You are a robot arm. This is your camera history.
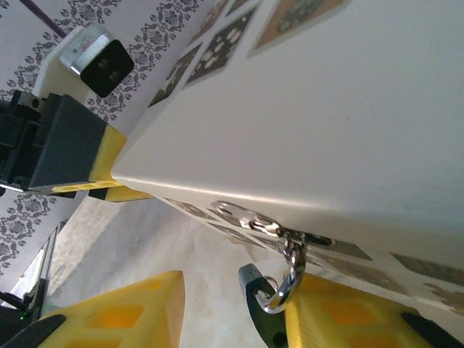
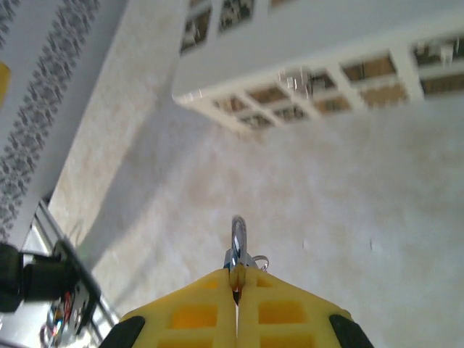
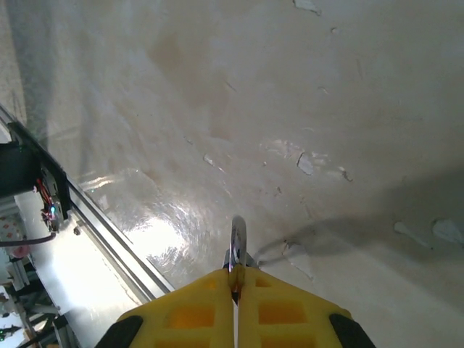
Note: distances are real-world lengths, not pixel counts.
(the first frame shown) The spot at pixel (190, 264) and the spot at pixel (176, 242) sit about 3.5 centimetres from each other.
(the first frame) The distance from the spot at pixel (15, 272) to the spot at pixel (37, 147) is 66.2 centimetres.
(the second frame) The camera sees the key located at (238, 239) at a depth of 9.2 centimetres.
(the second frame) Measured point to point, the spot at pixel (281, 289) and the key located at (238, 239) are 2.2 centimetres apart.
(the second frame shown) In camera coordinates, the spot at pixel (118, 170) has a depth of 46.8 centimetres.
